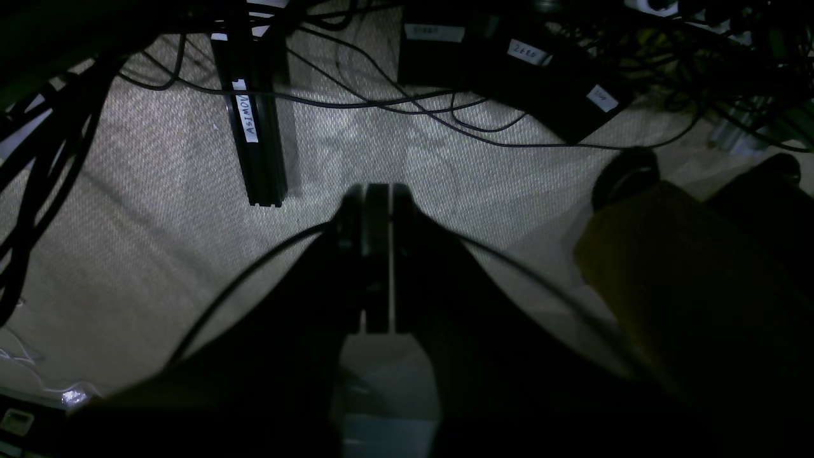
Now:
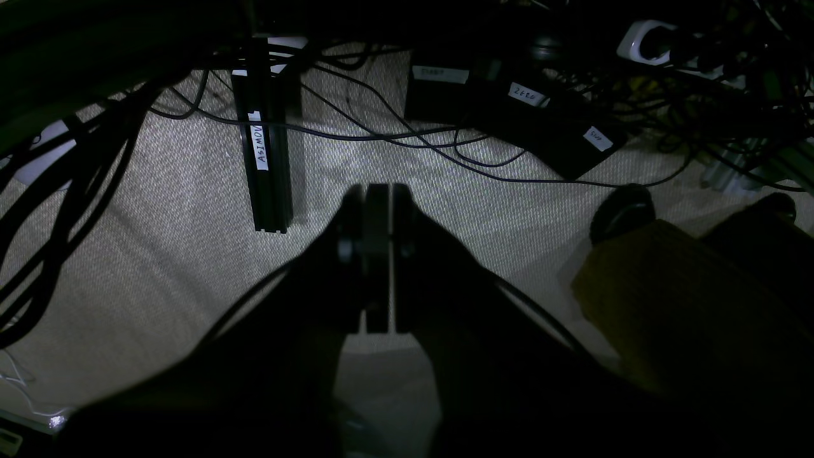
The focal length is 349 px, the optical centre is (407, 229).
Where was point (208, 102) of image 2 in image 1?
[190, 71]
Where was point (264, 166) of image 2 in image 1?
[254, 139]
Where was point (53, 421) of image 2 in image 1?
[66, 396]
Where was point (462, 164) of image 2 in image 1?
[459, 130]
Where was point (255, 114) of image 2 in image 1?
[240, 83]
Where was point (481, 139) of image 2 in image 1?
[478, 103]
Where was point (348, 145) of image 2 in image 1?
[340, 114]
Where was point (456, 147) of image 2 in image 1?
[453, 112]
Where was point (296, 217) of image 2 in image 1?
[291, 190]
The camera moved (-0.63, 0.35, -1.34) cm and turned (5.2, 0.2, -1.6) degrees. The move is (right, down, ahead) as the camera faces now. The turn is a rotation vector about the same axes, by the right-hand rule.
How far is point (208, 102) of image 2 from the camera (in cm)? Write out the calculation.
Same point in image 1: (190, 71)
Lens distortion: small
Corrected for the turn = (190, 71) rotated by (-5.2, -0.2, 1.6) degrees = (200, 102)
Shift in x = 200 - 208 = -8 px, too small to triangulate
Depth by eye ≈ 60.0 cm
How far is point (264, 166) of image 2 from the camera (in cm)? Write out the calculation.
Same point in image 1: (254, 139)
Lens distortion: small
Corrected for the turn = (254, 139) rotated by (-5.2, -0.2, 1.6) degrees = (258, 168)
Shift in x = 258 - 264 = -6 px, too small to triangulate
Depth by eye ≈ 61.3 cm
